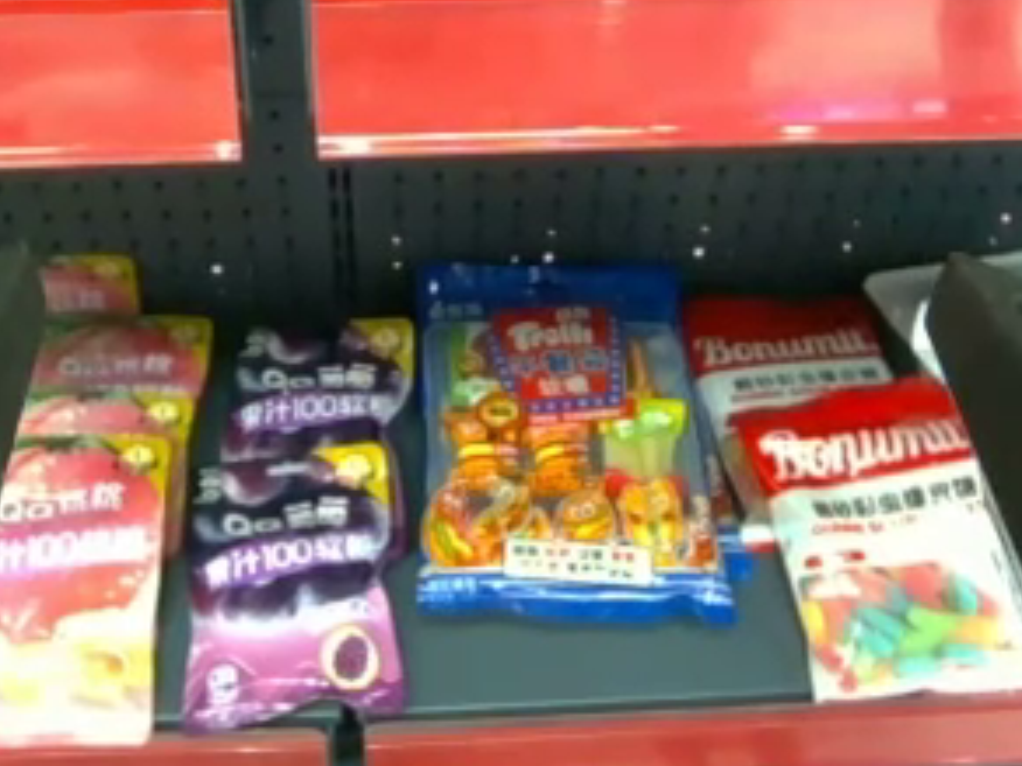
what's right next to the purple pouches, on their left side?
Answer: the pink pouches with fruit pictures on them are just to their left.
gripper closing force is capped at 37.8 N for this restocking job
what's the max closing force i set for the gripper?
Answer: it's capped at 37.8 N.
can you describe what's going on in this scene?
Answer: it's a dark store shelf with packs of gummy candy laid out in groups. there are pink and purple pouches on the left, a blue-edged bag in the middle and red and white bags on the right. a red shelf edge runs along the top and bottom, and the back panel is full of little holes.
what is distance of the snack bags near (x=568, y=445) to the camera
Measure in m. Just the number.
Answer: 0.631
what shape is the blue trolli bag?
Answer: it's roughly a rectangle, taller than it is wide.
